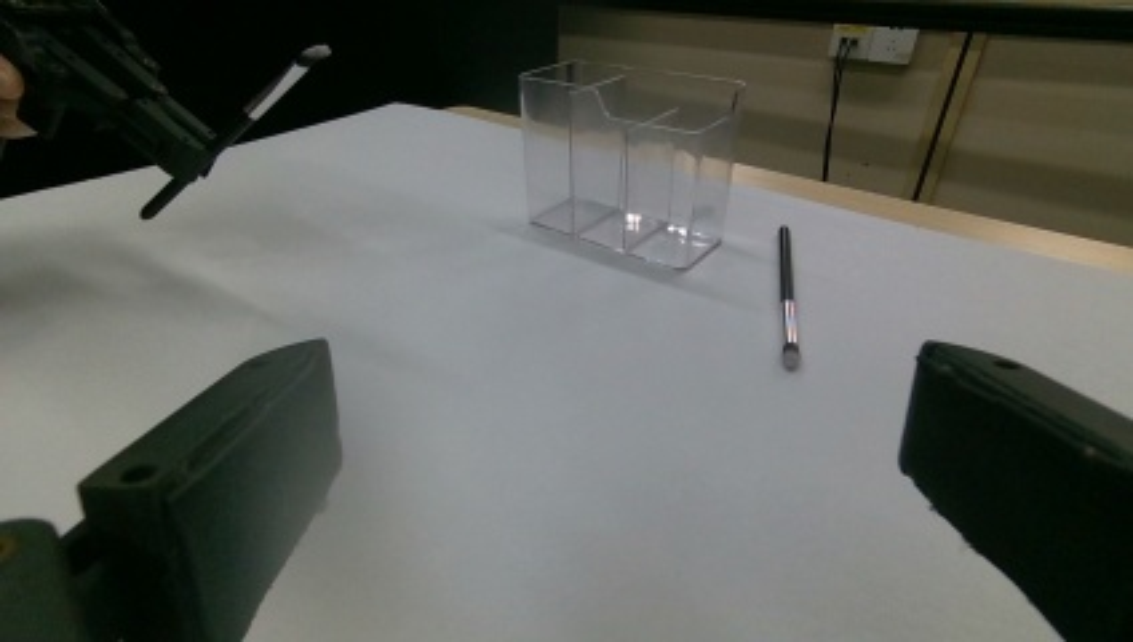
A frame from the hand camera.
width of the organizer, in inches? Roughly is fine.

approx. 5 inches

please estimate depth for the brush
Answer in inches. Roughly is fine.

approx. 13 inches

